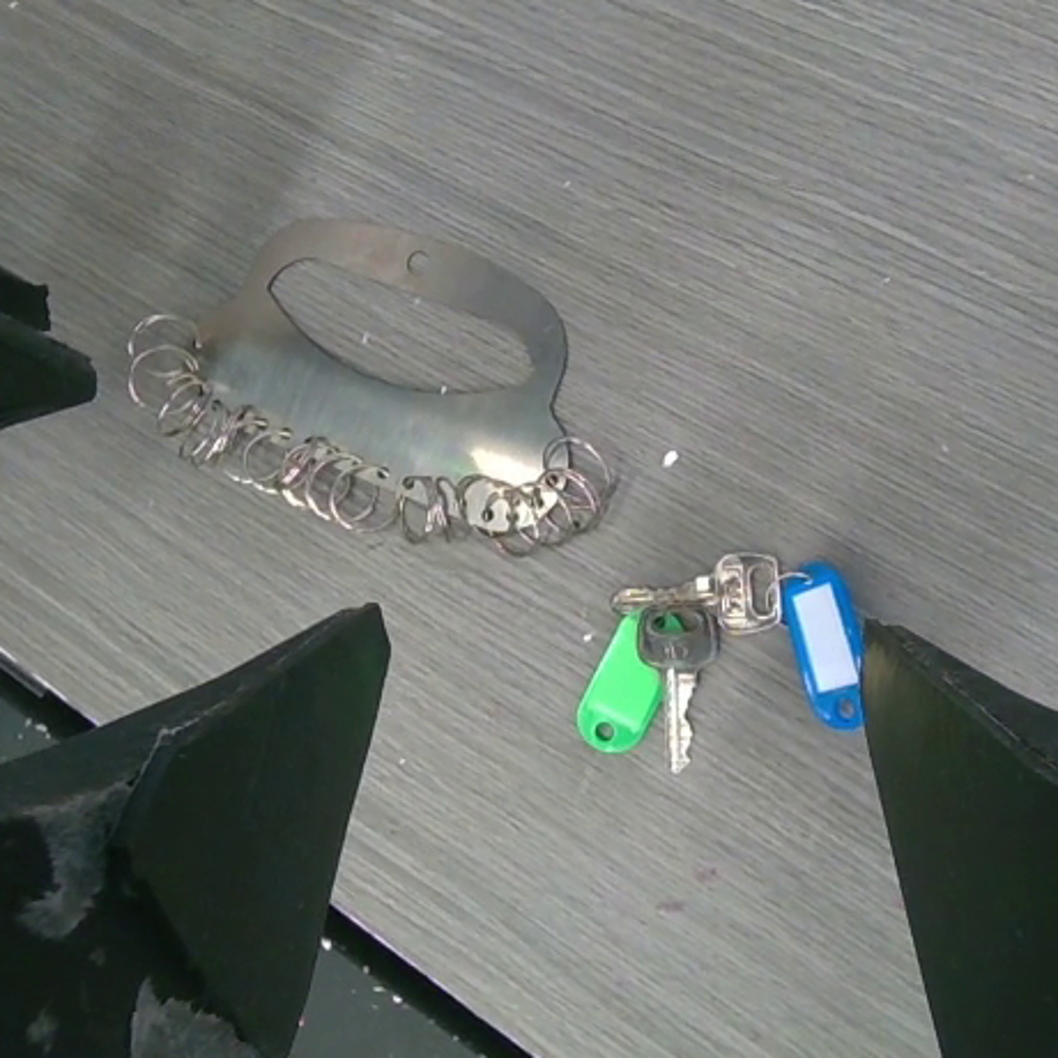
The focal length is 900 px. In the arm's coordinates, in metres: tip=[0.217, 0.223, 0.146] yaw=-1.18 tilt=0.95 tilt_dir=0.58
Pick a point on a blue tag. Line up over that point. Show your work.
Blue tag: pixel (826, 631)
Where the gripper would land: (731, 614)
Offset right in the picture ~ 0.029 m
Offset up in the picture ~ -0.004 m
Picture right, in the arm's axes = (cos(yaw), sin(yaw)) = (cos(-1.18), sin(-1.18)) = (0.381, -0.925)
Picture up, in the arm's axes = (-sin(yaw), cos(yaw)) = (0.925, 0.381)
Move = offset right * picture right + offset up * picture up = 0.029 * (0.381, -0.925) + (-0.004) * (0.925, 0.381) = (0.007, -0.028) m
New position = tip + move = (0.217, 0.223) + (0.007, -0.028) = (0.224, 0.195) m
Distance to move = sqrt(0.007**2 + (-0.028)**2) = 0.029 m
Already lined up (within 0.02 m)? 0.029 >= 0.02, so no
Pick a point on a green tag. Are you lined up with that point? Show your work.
Green tag: pixel (617, 707)
Where the gripper would land: (731, 614)
Offset right in the picture ~ -0.036 m
Offset up in the picture ~ -0.029 m
Picture right, in the arm's axes = (cos(yaw), sin(yaw)) = (cos(-1.18), sin(-1.18)) = (0.381, -0.925)
Picture up, in the arm's axes = (-sin(yaw), cos(yaw)) = (0.925, 0.381)
Move = offset right * picture right + offset up * picture up = -0.036 * (0.381, -0.925) + (-0.029) * (0.925, 0.381) = (-0.041, 0.022) m
New position = tip + move = (0.217, 0.223) + (-0.041, 0.022) = (0.176, 0.245) m
Distance to move = sqrt((-0.041)**2 + 0.022**2) = 0.047 m
Lined up (within 0.02 m)? 0.047 >= 0.02, so no
